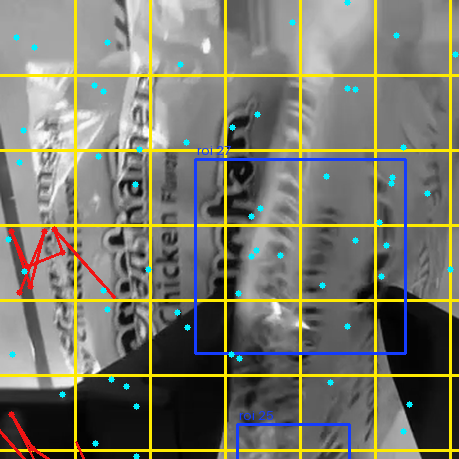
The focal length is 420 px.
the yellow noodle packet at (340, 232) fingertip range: 3.2 centimetres
